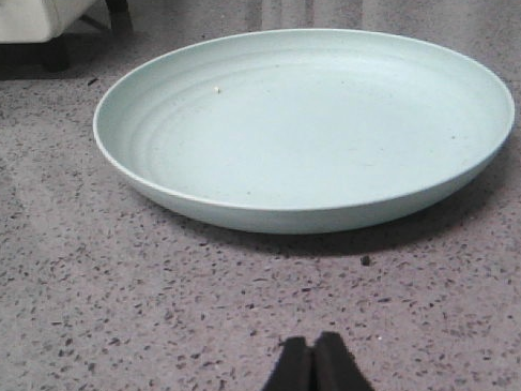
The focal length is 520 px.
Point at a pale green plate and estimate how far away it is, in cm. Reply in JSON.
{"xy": [303, 124], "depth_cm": 28.5}
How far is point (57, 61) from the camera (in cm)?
35.7
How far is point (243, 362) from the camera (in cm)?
16.5
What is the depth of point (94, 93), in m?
0.332
